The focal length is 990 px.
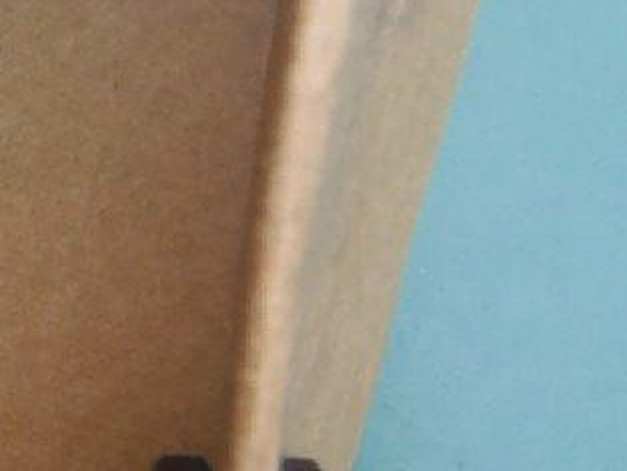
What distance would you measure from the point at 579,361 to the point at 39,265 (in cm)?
22.1

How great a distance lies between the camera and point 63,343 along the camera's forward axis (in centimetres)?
19.4

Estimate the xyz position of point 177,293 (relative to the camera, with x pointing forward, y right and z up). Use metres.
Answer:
(0.190, -0.026, -0.011)

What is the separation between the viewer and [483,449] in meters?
0.344

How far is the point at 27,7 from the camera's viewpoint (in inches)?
7.34

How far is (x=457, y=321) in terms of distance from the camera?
1.172 feet

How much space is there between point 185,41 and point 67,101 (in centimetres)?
2.6

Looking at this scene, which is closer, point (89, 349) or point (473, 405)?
point (89, 349)

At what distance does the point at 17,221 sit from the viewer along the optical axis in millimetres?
192

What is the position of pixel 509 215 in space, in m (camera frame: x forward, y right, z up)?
(0.370, 0.071, 0.007)

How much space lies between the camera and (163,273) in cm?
19.0

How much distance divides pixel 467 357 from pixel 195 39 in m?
0.201

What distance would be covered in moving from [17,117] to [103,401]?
0.192ft

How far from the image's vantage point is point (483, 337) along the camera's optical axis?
1.168ft

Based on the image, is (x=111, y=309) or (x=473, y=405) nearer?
(x=111, y=309)

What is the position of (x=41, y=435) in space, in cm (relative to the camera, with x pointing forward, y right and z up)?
(19.6, -5.5, -4.1)

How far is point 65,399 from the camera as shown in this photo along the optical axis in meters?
0.195

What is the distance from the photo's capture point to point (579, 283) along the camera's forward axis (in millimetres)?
363

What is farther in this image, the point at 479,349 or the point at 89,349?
the point at 479,349

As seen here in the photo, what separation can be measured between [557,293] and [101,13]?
225 mm

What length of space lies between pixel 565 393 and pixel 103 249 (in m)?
0.211
